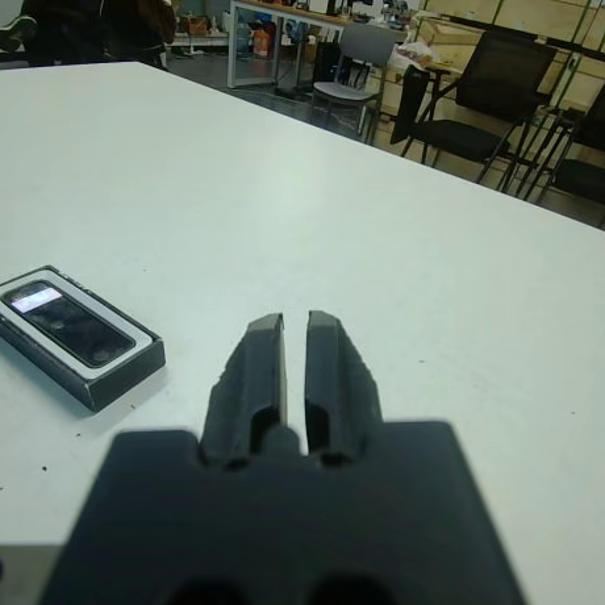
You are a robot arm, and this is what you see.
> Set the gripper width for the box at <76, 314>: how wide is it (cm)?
5.2 centimetres.
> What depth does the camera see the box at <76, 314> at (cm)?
22.9 centimetres.
